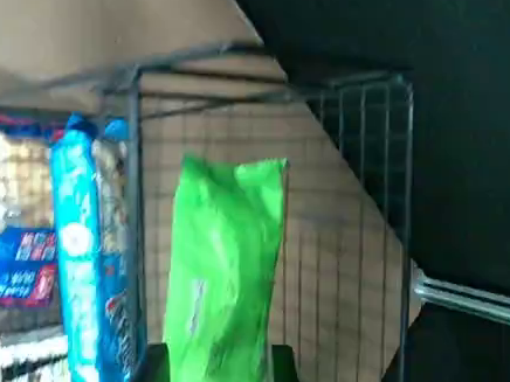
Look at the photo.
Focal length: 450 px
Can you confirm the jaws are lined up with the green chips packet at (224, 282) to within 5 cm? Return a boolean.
true

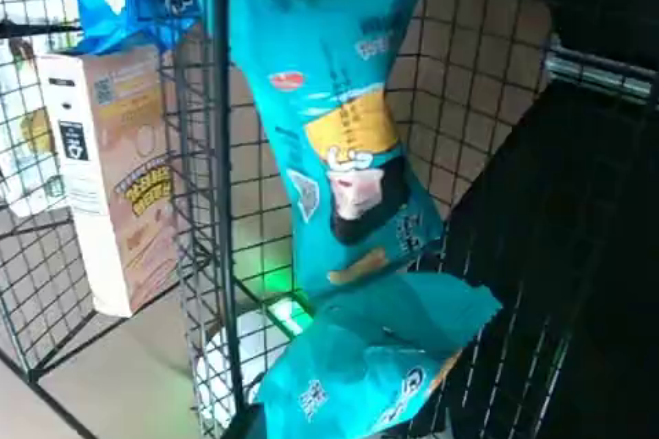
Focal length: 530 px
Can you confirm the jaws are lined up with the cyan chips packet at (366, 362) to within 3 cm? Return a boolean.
true

